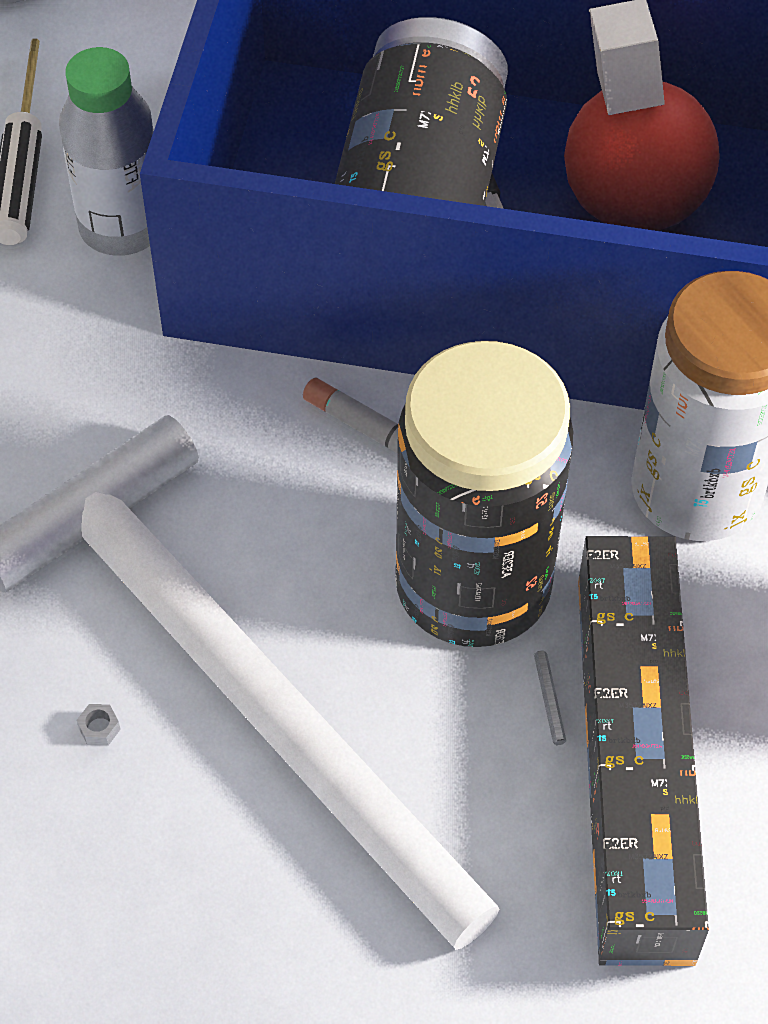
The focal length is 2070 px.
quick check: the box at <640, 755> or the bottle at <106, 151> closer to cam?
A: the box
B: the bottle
A

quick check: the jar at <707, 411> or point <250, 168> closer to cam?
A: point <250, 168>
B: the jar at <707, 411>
B

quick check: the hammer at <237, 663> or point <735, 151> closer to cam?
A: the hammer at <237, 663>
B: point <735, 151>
A

